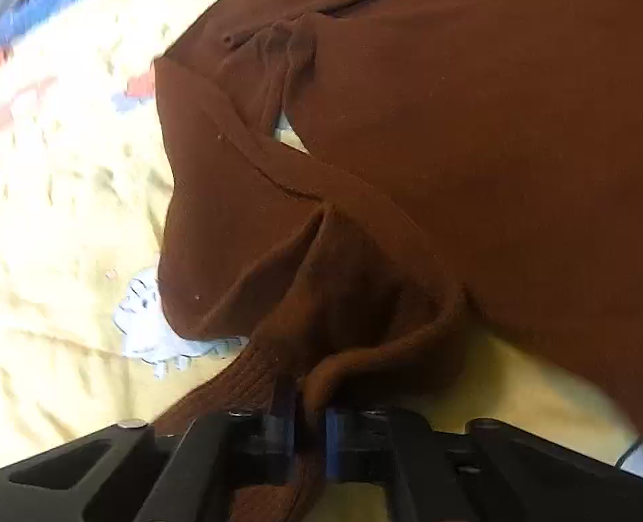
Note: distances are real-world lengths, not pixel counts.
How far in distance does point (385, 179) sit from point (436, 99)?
0.056m

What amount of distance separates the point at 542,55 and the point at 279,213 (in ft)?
0.534

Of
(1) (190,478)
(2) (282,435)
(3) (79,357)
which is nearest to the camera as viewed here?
(1) (190,478)

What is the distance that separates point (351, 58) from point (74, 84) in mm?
275

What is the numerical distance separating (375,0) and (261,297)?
240 mm

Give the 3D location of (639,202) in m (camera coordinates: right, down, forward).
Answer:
(0.121, -0.023, 0.163)

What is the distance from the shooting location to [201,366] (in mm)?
178

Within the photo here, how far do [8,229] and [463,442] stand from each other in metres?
0.302

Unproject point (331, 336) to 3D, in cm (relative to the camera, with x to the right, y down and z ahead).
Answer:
(0.3, 2.2, 14.3)

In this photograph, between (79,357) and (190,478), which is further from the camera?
(79,357)

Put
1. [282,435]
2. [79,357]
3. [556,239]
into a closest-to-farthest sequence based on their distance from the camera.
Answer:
[282,435] → [556,239] → [79,357]

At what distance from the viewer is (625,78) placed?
0.669 feet

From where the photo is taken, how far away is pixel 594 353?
140 millimetres

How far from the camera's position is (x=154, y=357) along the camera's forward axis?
0.185 meters

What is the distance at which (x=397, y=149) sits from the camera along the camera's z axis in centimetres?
21.6

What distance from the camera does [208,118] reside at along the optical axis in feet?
0.824

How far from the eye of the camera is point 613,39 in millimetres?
225

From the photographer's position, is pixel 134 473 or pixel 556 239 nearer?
pixel 134 473

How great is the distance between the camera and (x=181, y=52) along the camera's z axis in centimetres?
33.8

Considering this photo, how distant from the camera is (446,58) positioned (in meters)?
0.246

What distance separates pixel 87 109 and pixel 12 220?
0.379ft

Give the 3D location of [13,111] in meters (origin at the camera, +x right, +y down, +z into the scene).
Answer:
(-0.302, -0.149, 0.412)

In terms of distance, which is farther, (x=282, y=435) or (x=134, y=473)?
(x=282, y=435)
